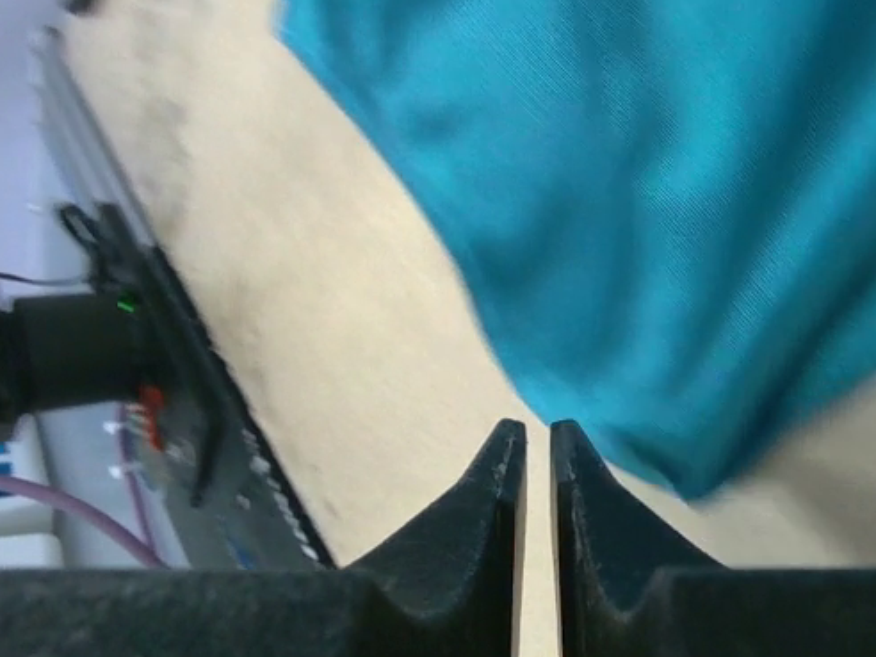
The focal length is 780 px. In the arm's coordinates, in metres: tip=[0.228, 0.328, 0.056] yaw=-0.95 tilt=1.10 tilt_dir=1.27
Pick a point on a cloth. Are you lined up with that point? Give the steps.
Cloth: at (727, 123)
Spot straight below the gripper: (633, 416)
Offset right in the image ≈ 0.025 m
Offset up in the image ≈ 0.058 m
Image right, in the arm's axes = (cos(yaw), sin(yaw)) = (cos(-0.95), sin(-0.95)) = (0.582, -0.813)
Image up, in the arm's axes = (-sin(yaw), cos(yaw)) = (0.813, 0.582)
Move = offset right × image right + offset up × image up = 0.025 × (0.582, -0.813) + 0.058 × (0.813, 0.582) = (0.062, 0.013) m
New position = tip + move = (0.228, 0.328) + (0.062, 0.013) = (0.290, 0.341) m
Distance to move = √(0.062² + 0.013²) = 0.063 m
Lined up (within 0.02 m)? 0.063 ≥ 0.02, so no
